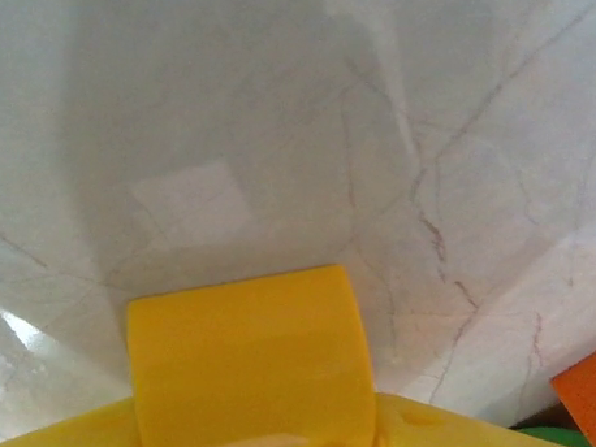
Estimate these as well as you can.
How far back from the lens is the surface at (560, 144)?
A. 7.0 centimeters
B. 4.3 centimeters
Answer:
A. 7.0 centimeters
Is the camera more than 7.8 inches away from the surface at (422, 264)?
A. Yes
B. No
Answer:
B. No
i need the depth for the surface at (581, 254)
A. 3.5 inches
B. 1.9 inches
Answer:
A. 3.5 inches
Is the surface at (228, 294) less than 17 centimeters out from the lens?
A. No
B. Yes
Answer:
B. Yes
